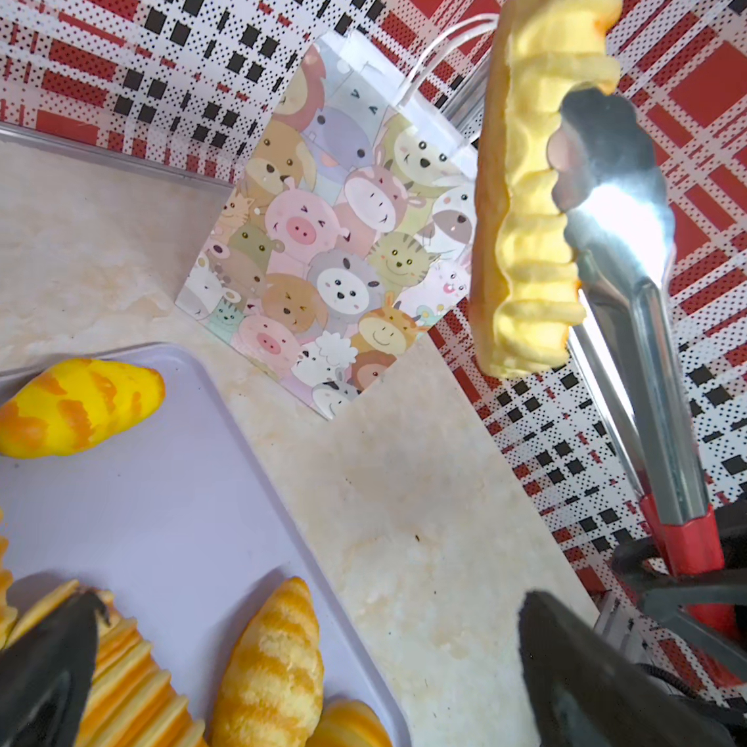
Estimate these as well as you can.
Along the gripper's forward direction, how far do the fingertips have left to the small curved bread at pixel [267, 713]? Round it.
9 centimeters
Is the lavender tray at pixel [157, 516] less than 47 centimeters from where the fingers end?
Yep
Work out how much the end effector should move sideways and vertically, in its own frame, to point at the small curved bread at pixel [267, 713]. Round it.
Left 2 centimeters / down 20 centimeters
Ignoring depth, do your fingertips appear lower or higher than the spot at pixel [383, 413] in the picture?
Lower
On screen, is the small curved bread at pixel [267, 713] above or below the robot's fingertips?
Below
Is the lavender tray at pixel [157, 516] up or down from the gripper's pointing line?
Down
